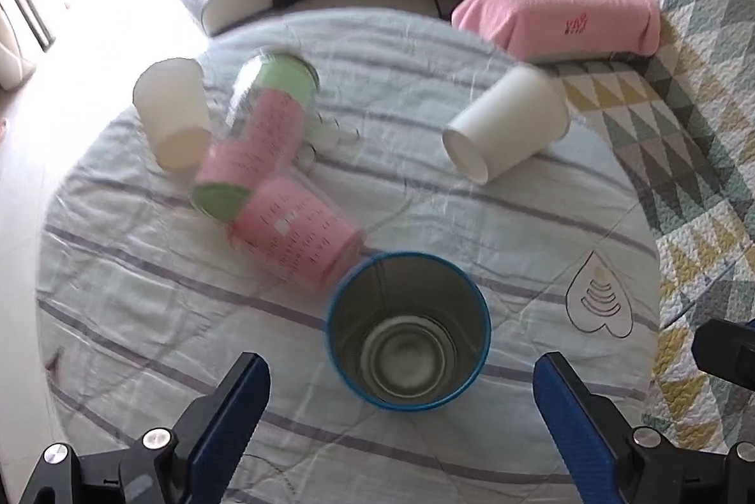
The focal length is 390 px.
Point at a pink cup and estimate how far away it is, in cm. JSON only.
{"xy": [299, 240], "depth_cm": 22.3}
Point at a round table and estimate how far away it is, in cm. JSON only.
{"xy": [152, 317], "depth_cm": 24.6}
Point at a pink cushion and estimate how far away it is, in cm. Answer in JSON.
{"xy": [567, 23], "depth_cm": 75.6}
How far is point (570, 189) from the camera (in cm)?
31.1
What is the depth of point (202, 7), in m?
1.273
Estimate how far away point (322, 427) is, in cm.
22.8
